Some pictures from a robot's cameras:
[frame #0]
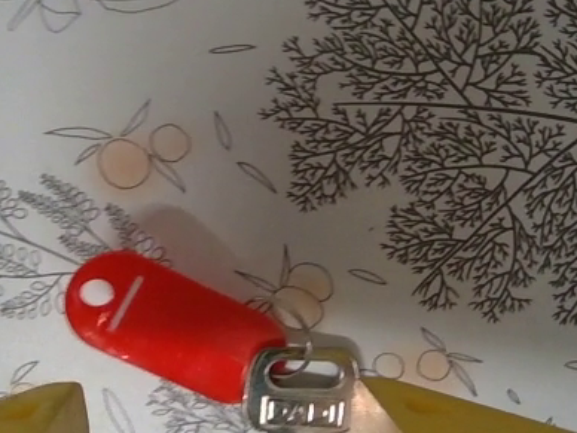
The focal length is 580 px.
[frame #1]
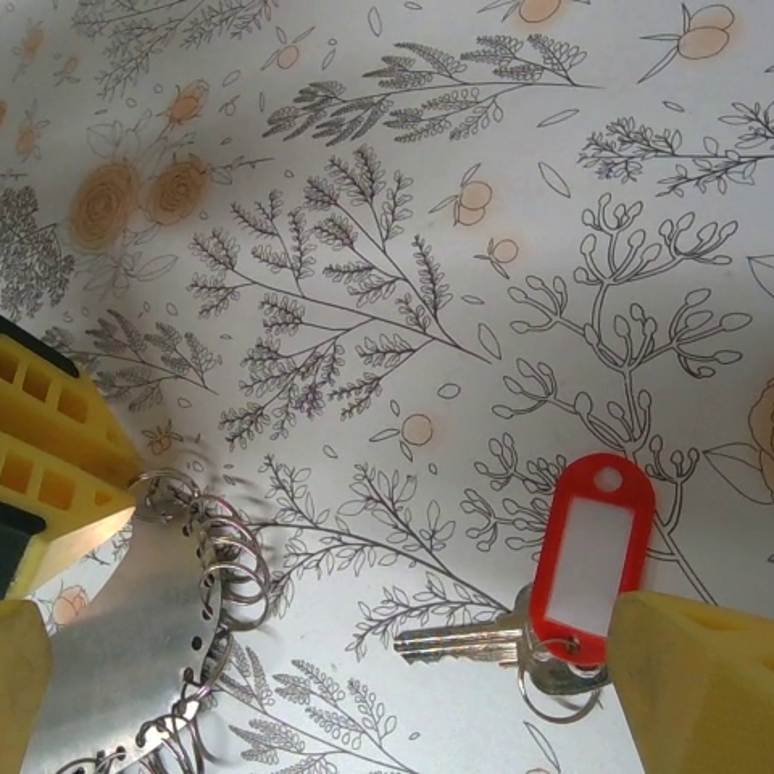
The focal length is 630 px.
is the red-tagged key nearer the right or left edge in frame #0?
Left.
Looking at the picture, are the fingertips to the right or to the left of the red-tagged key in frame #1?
Left.
